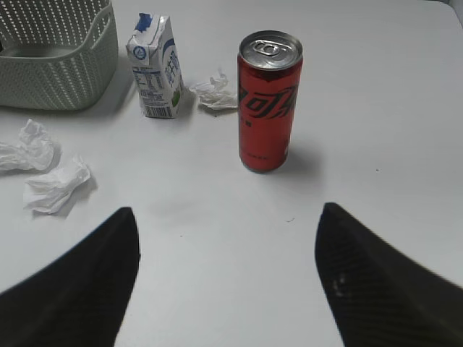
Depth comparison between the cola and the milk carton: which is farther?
The milk carton.
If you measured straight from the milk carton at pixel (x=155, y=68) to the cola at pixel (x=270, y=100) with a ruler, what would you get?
Approximately 5.9 inches.
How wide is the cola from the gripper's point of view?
Approximately 2.1 inches.
